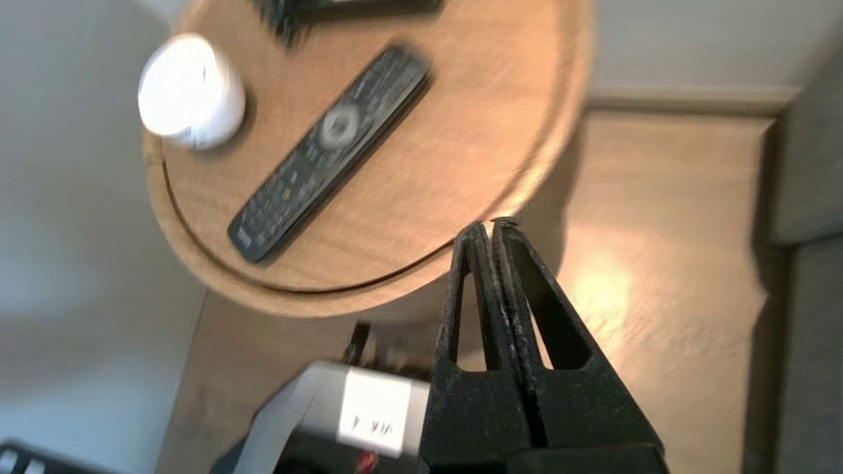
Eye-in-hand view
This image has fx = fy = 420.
Give an estimate of the overall length of the black TV remote.
Options: 432 mm | 111 mm | 219 mm
219 mm
